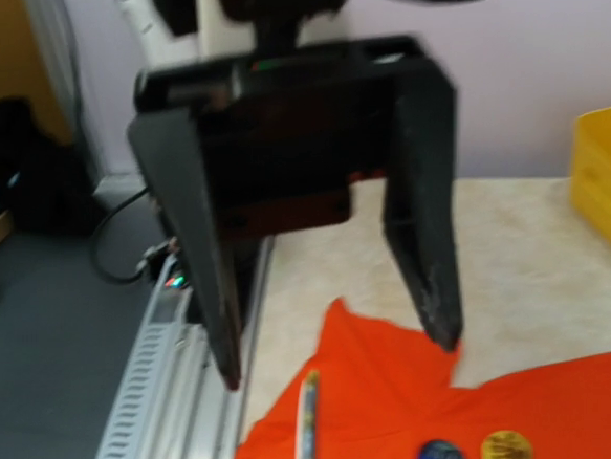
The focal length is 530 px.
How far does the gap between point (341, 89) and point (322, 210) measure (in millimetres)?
53

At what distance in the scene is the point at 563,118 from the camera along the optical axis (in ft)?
2.335

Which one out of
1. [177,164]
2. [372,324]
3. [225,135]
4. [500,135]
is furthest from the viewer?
[500,135]

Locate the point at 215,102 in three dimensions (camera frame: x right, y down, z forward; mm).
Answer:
(-28, -40, 163)

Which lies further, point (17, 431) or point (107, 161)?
point (107, 161)

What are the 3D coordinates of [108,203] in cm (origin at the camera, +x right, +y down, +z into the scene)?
(-29.3, -3.8, 76.6)

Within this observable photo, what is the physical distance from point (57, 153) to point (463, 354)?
2.108ft

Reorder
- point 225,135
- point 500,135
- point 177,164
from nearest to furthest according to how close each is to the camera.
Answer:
point 177,164 → point 225,135 → point 500,135

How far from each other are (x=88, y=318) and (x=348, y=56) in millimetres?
526

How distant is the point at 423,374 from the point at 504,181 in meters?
0.357

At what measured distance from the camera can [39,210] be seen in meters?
0.711

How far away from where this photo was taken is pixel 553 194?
70.0 cm

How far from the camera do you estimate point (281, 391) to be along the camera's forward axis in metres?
0.500

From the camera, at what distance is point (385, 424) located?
1.509 ft

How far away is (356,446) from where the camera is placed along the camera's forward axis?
1.462 feet

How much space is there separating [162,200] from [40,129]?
81.3 centimetres

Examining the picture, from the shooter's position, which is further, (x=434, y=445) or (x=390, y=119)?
(x=434, y=445)

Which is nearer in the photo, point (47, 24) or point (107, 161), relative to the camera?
point (47, 24)

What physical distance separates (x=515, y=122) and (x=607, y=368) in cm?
37.6

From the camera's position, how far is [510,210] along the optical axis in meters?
0.683

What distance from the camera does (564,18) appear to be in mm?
620

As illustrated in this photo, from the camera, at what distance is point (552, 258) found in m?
0.608

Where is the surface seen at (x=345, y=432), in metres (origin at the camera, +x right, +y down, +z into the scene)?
(0.036, 0.180, 0.458)
